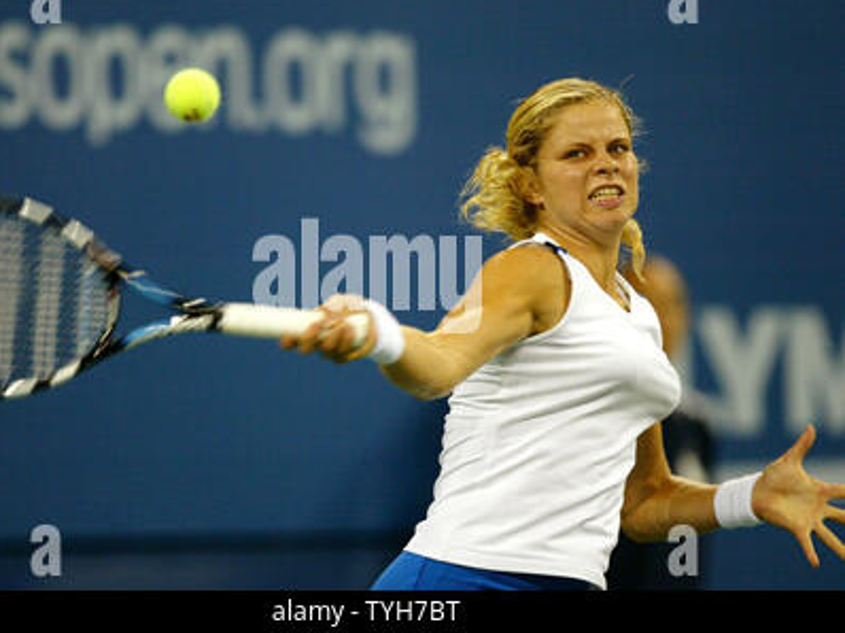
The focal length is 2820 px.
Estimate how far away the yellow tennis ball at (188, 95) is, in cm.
625.8
